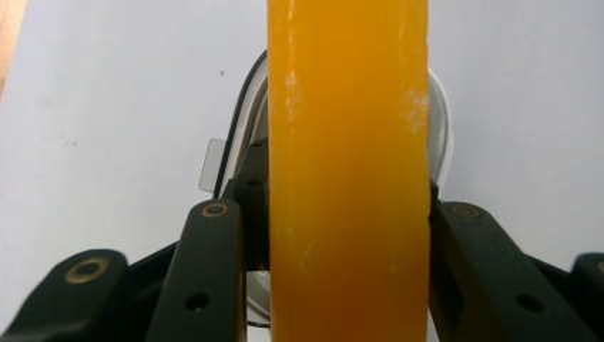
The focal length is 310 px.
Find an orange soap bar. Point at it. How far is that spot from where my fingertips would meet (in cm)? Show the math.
Where the fingertips would meet: at (315, 157), depth ~ 10.8 cm
Orange soap bar: at (349, 181), depth ~ 6.9 cm
Ahead = object depth - fingertip depth = 6.9 - 10.8 = -3.9 cm
Right of the fingertips ~ 0.6 cm
Down from the fingertips ~ 0.7 cm
Distance = sqrt(ahead**2 + right**2 + down**2) = sqrt((-3.9)**2 + 0.6**2 + 0.7**2) = 4.0 cm
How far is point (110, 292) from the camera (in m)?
0.054
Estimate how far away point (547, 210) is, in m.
0.167
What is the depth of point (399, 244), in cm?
7.0
